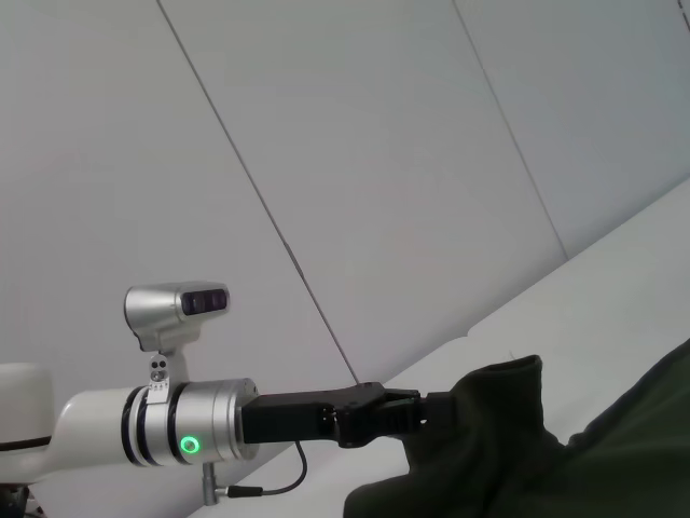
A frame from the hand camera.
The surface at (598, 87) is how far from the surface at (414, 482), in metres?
0.777 metres

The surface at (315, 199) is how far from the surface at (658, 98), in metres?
0.603 metres

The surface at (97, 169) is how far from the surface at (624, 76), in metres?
0.800 metres

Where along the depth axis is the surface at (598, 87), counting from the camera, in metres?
1.028 metres

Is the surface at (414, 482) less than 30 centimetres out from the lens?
no

